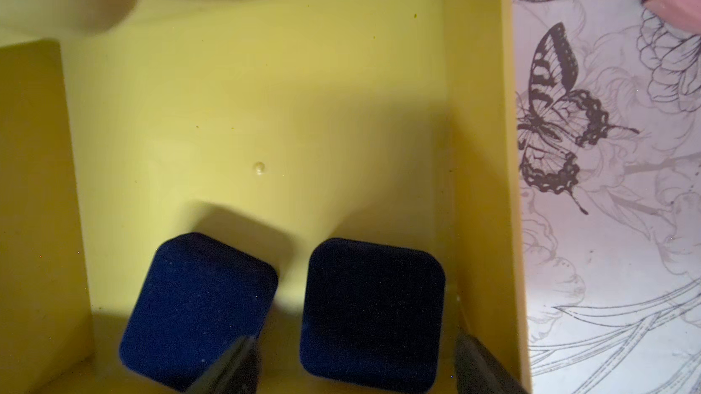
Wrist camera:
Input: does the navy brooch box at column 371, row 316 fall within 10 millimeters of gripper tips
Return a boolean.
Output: False
